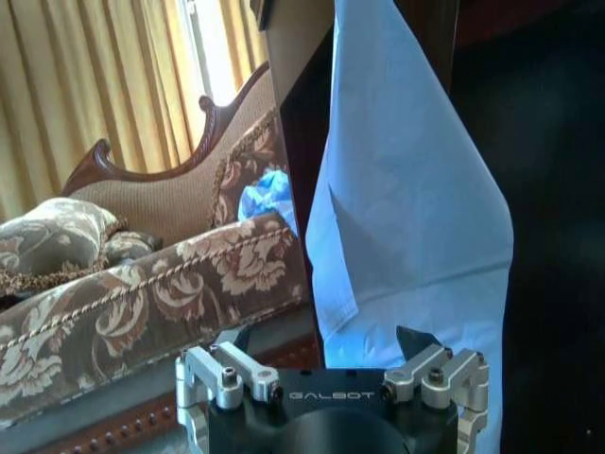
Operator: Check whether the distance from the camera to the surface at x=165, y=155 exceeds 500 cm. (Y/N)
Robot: N
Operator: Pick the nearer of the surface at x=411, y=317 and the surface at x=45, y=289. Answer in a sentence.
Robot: Between the surface at x=45, y=289 and the surface at x=411, y=317, the nearer to the camera turns out to be the surface at x=411, y=317.
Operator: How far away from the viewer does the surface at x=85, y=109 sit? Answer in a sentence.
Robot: The camera is separated from the surface at x=85, y=109 by 211.1 cm.
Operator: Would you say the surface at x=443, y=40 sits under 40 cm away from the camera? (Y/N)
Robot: Y
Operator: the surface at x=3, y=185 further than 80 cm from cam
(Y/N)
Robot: Y
